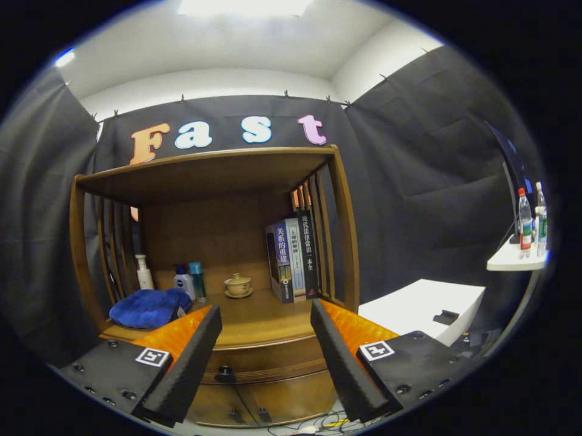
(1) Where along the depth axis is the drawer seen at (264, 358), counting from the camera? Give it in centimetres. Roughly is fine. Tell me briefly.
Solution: The depth of the drawer seen at (264, 358) is 30 cm.
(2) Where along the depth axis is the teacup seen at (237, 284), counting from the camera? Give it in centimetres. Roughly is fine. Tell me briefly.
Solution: The depth of the teacup seen at (237, 284) is 58 cm.
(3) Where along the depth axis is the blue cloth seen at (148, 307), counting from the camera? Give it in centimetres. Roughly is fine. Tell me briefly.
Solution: The depth of the blue cloth seen at (148, 307) is 34 cm.
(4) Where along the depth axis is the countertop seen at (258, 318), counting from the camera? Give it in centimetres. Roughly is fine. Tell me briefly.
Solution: The depth of the countertop seen at (258, 318) is 43 cm.
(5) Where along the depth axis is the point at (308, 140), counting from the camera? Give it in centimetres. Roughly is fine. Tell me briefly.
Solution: The depth of the point at (308, 140) is 130 cm.
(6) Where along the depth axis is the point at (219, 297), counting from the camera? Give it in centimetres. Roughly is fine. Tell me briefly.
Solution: The depth of the point at (219, 297) is 61 cm.
